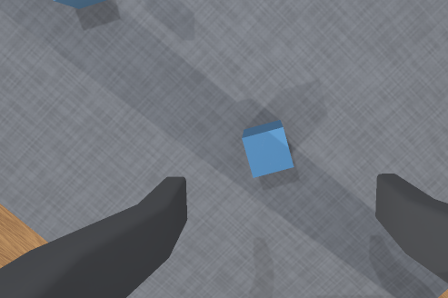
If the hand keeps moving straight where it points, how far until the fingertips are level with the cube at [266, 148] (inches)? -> 4.1 inches.
